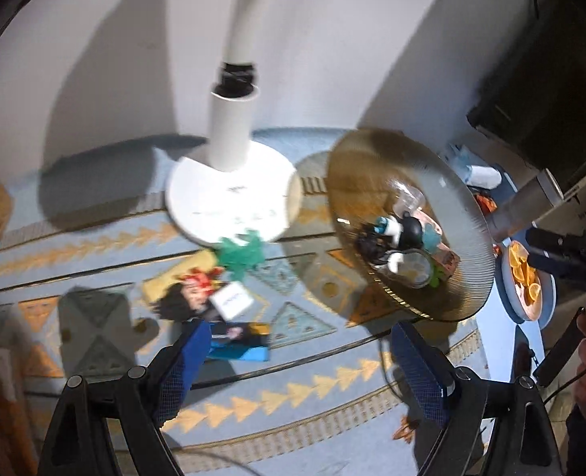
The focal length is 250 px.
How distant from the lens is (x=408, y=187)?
1.057 ft

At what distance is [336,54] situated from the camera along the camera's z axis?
0.239m

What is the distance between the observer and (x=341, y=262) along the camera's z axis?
27.7 cm

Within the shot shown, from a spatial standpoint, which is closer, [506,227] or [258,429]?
[258,429]

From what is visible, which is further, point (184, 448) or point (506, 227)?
point (506, 227)

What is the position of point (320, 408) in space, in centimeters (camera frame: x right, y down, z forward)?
(2.6, 16.3, 19.5)

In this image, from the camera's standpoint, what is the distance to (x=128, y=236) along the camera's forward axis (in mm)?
226

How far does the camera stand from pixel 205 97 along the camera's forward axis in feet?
0.837

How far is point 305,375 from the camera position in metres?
0.209

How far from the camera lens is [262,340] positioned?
20.0cm

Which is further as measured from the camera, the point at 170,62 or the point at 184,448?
the point at 170,62

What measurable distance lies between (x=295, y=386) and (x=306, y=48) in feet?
1.183

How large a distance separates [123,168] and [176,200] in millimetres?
113

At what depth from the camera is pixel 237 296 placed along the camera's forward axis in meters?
0.204

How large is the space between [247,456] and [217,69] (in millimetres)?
399

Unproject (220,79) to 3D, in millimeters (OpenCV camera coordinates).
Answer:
(-65, -143, 182)

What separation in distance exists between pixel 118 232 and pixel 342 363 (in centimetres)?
27.8

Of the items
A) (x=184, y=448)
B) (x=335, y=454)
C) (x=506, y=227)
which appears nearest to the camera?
(x=184, y=448)

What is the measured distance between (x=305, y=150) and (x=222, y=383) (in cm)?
31.5

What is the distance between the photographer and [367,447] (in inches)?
7.08

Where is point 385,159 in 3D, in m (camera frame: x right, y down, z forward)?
(0.146, -0.127, 0.361)

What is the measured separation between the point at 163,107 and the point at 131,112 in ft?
0.142

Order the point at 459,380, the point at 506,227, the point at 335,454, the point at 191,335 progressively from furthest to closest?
the point at 506,227
the point at 335,454
the point at 191,335
the point at 459,380
